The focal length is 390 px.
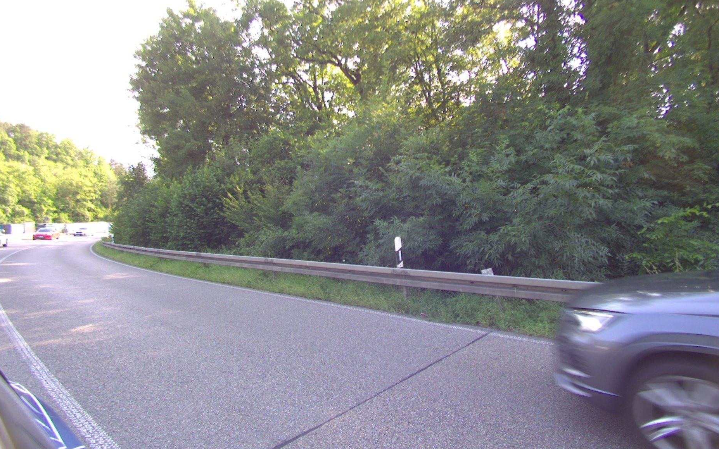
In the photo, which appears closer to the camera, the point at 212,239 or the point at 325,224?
the point at 325,224

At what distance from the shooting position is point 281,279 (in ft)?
31.5

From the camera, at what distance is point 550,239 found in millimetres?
7321

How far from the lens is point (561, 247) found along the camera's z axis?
21.5ft

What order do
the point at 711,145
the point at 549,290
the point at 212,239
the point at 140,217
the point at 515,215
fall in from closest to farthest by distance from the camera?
the point at 549,290 < the point at 515,215 < the point at 711,145 < the point at 212,239 < the point at 140,217

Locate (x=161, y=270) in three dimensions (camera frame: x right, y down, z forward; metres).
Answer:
(-7.29, 1.66, 14.11)

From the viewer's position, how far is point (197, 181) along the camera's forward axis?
18.4 meters

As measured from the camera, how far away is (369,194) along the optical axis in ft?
31.6

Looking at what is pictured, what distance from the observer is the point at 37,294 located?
8866mm

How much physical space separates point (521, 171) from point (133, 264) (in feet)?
52.4

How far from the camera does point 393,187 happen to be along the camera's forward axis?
9.85 m

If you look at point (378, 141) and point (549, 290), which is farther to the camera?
point (378, 141)

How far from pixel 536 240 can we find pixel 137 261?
1636 cm

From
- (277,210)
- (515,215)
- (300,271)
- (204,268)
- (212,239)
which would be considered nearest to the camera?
(515,215)

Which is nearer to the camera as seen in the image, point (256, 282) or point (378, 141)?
point (256, 282)

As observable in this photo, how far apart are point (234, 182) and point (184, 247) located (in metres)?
4.82

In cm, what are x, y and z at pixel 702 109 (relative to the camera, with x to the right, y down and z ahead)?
(735, -240, 844)

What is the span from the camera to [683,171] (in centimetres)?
1018

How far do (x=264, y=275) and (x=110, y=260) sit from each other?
47.6ft

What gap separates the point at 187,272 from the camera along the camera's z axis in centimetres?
1280

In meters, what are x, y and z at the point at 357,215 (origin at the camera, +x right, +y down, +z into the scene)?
(-0.05, -0.24, 10.45)

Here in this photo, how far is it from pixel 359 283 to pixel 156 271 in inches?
397

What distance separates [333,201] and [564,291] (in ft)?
26.3
